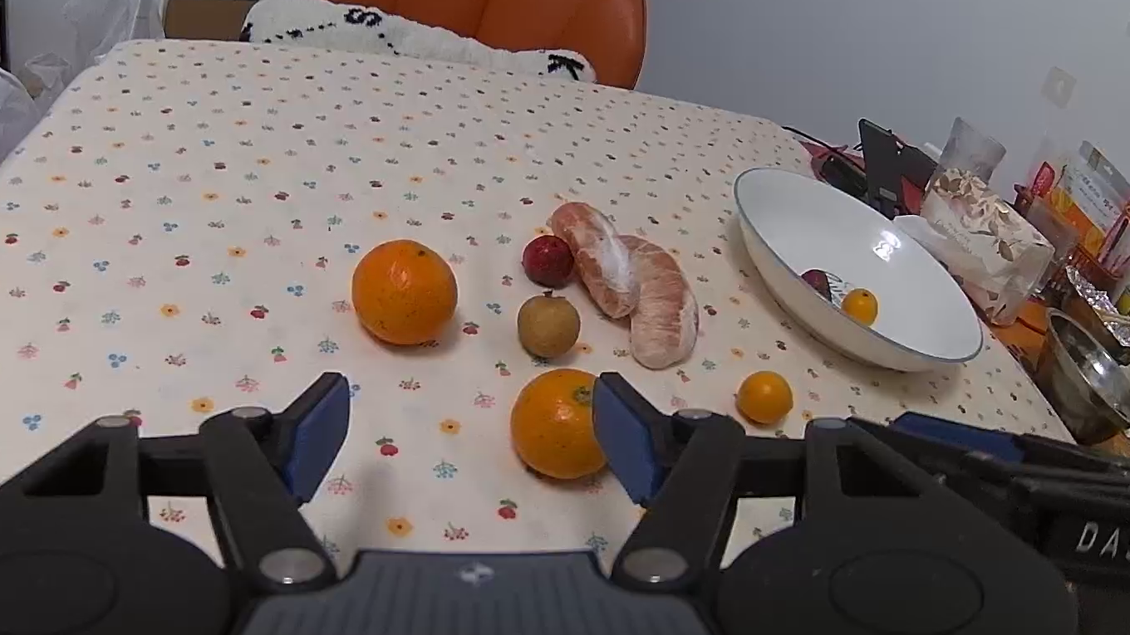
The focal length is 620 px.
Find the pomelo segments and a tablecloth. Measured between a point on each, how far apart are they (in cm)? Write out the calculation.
Pomelo segments: at (626, 278), depth ≈ 27.6 cm
Tablecloth: at (165, 199), depth ≈ 28.4 cm
Difference across the image ≈ 22.8 cm
Depth difference = 28.4 - 27.6 = 0.8 cm
Straight-line distance = √(difference across the image² + depth difference²) = √(22.8² + 0.8²) = 22.8 cm
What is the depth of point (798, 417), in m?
0.26
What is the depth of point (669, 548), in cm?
6.3
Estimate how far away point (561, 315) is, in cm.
25.2
